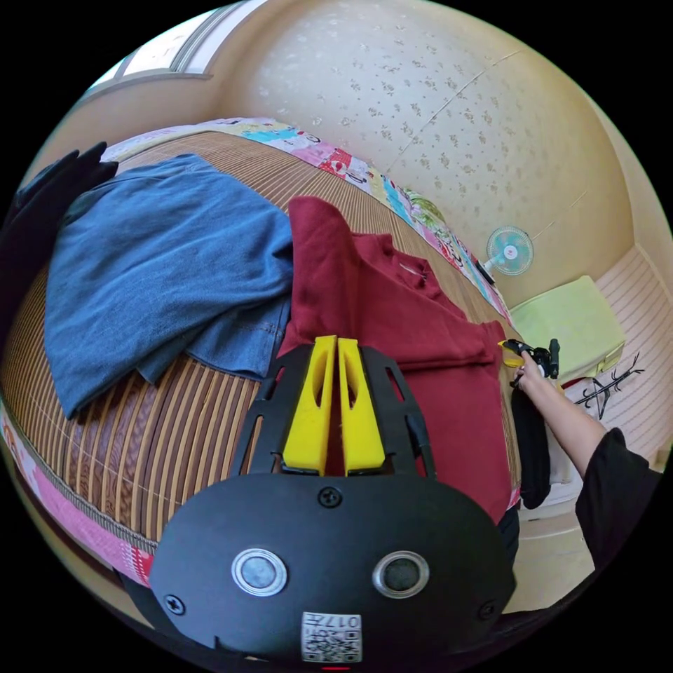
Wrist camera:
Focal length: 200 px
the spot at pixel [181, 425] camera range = 93 mm
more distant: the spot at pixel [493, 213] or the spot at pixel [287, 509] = the spot at pixel [493, 213]
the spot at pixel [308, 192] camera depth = 328 mm
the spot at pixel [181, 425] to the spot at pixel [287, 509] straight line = 98 mm
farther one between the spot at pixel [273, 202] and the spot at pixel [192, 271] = the spot at pixel [273, 202]
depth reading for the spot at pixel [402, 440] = 67 mm
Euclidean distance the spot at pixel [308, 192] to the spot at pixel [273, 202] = 121 mm
